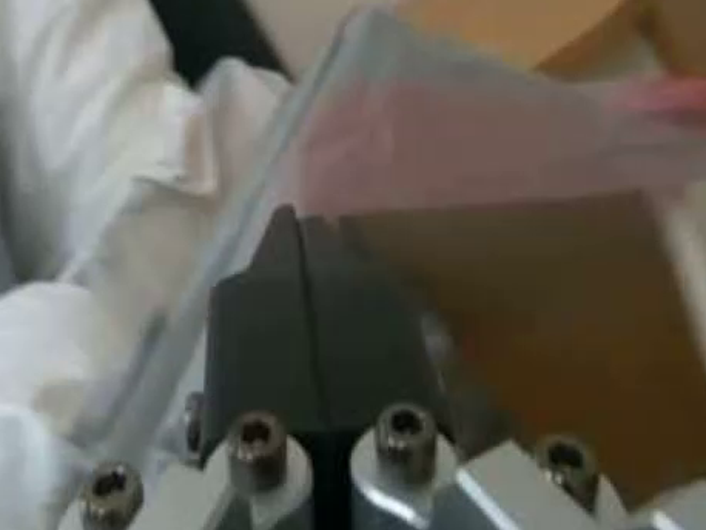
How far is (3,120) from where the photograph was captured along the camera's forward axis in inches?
30.90

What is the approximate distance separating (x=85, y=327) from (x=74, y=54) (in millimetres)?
339

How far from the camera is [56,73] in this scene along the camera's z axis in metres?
0.774

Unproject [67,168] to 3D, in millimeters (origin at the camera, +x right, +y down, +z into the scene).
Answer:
(-311, -78, 778)

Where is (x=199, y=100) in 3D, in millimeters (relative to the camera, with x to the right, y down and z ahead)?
(-168, -134, 795)

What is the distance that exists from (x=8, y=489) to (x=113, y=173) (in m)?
0.380

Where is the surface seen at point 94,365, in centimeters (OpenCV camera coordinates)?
(-17.4, 5.1, 48.9)

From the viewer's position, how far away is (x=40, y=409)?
0.427 m

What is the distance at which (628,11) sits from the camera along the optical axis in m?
0.419

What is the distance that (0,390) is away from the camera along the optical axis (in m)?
0.443

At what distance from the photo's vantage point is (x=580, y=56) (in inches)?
16.94

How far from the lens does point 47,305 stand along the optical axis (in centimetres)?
55.8

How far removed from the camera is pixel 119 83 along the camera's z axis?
78.0cm

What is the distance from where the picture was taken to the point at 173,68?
84.3 centimetres
